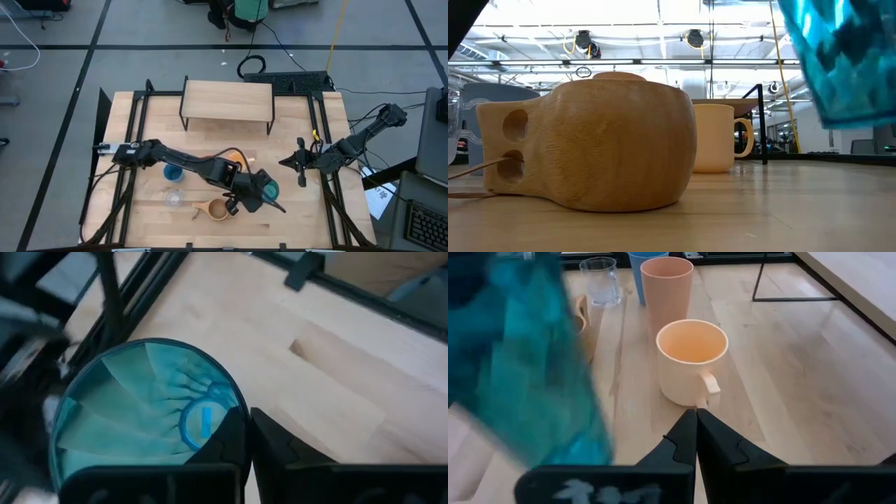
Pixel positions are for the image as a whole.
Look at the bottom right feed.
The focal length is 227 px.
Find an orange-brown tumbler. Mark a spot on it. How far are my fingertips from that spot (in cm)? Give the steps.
Where the fingertips would meet: at (694, 417), depth ≈ 10.9 cm
Orange-brown tumbler: at (666, 287), depth ≈ 30.7 cm
Forward = object depth − fingertip depth = 30.7 − 10.9 = 19.8 cm
Right of the fingertips ≈ -1.9 cm
Down from the fingertips ≈ -14.3 cm
Straight-line distance = √(forward² + right² + down²) = √(19.8² + (-1.9)² + (-14.3)²) = 24.5 cm
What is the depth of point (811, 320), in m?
0.460
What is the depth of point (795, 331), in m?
0.434
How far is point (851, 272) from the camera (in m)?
0.269
